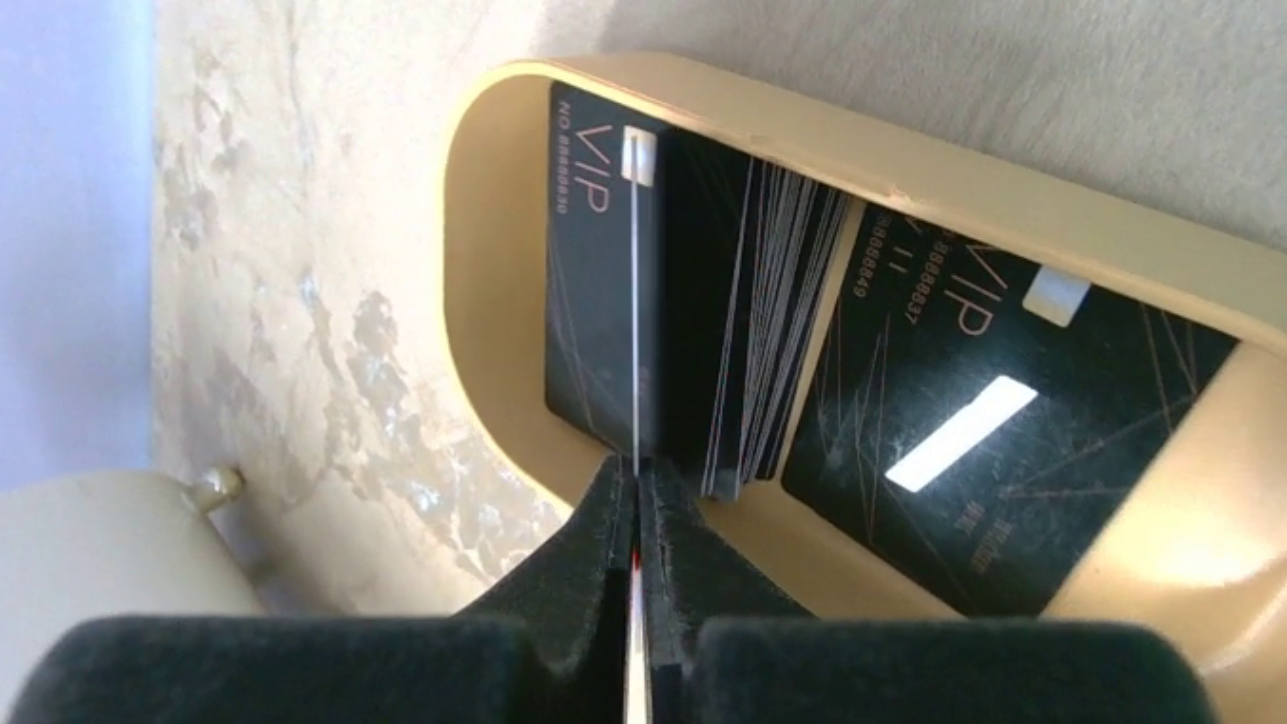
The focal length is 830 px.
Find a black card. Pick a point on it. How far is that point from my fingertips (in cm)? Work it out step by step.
Where the fingertips would meet: pixel (637, 474), depth ≈ 15.0 cm
Black card: pixel (991, 415), depth ≈ 15.9 cm
Forward = object depth − fingertip depth = 15.9 − 15.0 = 0.9 cm
Right of the fingertips ≈ 6.8 cm
Down from the fingertips ≈ -1.0 cm
Distance = √(forward² + right² + down²) = √(0.9² + 6.8² + (-1.0)²) = 6.9 cm
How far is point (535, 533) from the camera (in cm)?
29.7
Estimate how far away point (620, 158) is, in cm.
16.6
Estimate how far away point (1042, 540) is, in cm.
16.1
